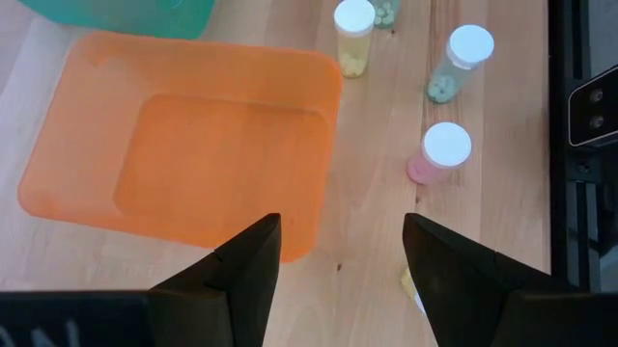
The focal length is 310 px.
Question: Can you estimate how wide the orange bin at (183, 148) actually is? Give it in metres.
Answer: Just about 0.194 m.

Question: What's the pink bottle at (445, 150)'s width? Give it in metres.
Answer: I'd put it at 0.023 m.

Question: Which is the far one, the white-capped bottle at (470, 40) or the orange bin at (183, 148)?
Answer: Probably the orange bin.

